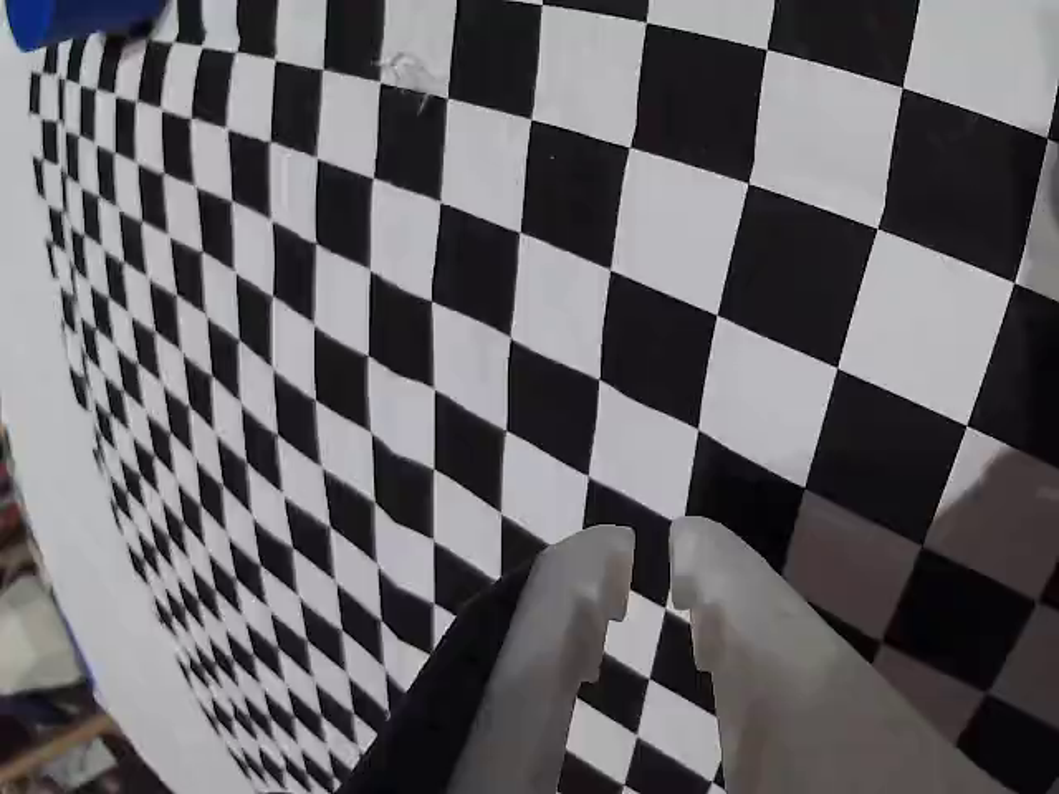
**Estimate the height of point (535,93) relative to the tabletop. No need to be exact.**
About 0 mm

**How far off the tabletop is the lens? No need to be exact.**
About 110 mm

